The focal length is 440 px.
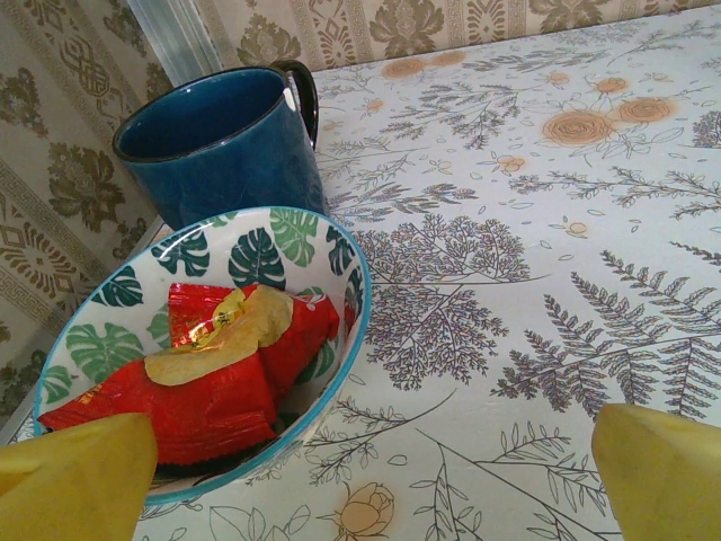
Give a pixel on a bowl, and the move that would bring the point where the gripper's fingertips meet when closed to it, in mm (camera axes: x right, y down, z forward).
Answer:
(256, 257), offset (-51, -41, 107)

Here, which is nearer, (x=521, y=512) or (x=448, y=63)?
(x=521, y=512)

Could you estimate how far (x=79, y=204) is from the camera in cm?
33.5

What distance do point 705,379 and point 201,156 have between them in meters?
0.208

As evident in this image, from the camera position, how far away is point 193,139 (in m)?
0.244

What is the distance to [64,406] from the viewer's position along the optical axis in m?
0.146

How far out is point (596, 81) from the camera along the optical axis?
1.001 feet

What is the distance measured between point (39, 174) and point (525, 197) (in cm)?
32.7

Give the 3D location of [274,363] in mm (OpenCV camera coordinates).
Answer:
(-30, 31, 147)

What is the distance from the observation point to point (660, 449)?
7.3cm

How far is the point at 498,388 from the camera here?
0.170 metres

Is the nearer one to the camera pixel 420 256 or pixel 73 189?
pixel 420 256

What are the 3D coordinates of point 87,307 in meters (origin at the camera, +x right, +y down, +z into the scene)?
(-0.111, 0.014, 0.175)

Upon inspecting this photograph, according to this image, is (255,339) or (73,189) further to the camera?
(73,189)

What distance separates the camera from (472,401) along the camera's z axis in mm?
169

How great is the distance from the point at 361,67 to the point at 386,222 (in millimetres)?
237

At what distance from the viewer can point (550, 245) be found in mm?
213

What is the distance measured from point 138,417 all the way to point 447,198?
0.204 meters
